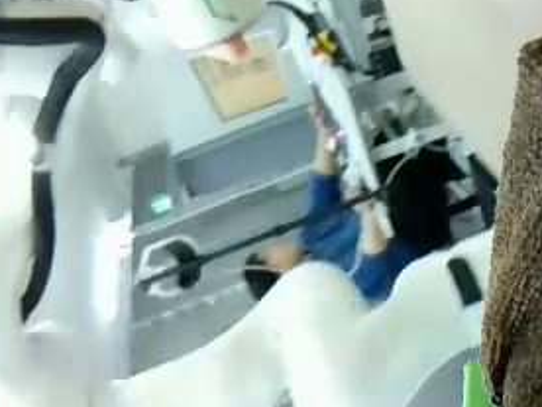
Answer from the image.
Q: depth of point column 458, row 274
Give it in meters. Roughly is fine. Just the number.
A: 0.7
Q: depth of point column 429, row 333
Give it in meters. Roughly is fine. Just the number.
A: 0.7
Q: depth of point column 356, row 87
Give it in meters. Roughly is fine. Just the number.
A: 2.2
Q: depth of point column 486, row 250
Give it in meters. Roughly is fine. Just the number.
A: 0.7
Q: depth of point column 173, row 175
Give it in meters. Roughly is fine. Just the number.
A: 5.6
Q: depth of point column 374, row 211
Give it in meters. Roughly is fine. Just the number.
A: 2.2
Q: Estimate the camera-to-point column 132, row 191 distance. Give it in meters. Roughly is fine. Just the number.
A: 5.5
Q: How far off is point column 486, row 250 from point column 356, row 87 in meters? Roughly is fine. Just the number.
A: 1.5
